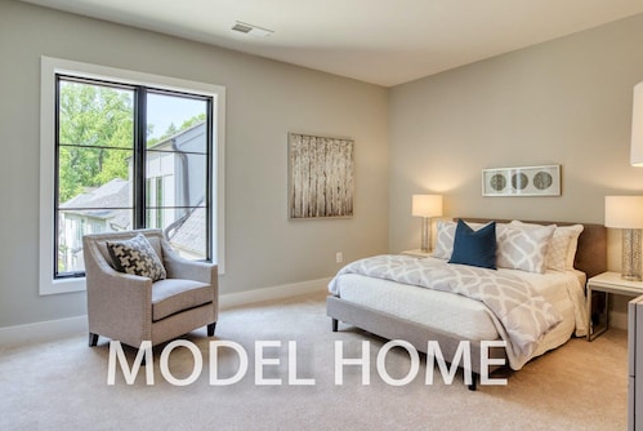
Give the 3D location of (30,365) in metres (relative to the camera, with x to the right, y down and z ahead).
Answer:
(-1.98, 1.01, 2.70)

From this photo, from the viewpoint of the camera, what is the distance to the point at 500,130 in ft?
14.5

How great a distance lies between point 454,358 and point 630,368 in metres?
1.17

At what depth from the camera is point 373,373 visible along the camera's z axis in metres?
2.70

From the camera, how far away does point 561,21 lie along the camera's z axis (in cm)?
351

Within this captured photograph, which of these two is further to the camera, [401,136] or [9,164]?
[401,136]

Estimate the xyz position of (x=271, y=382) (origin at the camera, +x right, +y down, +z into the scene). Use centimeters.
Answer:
(-32, 103, 254)

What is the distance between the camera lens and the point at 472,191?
15.4ft

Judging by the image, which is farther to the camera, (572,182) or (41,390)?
(572,182)

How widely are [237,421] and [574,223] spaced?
136 inches

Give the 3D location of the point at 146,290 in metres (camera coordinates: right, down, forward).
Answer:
(-1.18, 0.51, 2.69)

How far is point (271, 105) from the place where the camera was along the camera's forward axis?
4426 mm

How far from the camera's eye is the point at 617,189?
11.9ft

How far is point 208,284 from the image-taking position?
3.21 m

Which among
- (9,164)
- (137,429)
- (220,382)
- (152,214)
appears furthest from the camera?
(152,214)

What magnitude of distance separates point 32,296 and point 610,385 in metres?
4.12

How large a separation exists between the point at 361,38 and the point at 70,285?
135 inches

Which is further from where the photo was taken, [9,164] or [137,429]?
[9,164]

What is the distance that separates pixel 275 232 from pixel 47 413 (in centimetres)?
272

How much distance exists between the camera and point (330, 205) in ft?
16.4

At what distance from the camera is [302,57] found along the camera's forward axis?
14.2 feet

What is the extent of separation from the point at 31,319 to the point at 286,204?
2.58 m

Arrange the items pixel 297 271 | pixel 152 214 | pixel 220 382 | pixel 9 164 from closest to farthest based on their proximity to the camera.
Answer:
pixel 220 382, pixel 9 164, pixel 152 214, pixel 297 271
